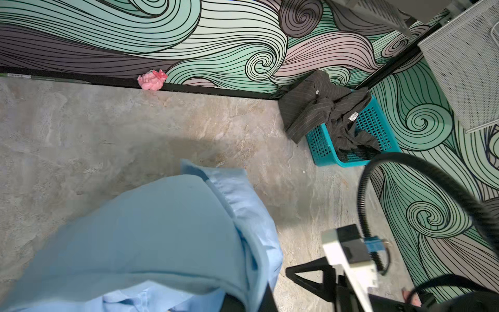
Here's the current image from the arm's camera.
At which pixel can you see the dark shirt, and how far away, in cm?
(x=323, y=108), 50.3 cm
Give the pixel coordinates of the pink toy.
(x=151, y=79)
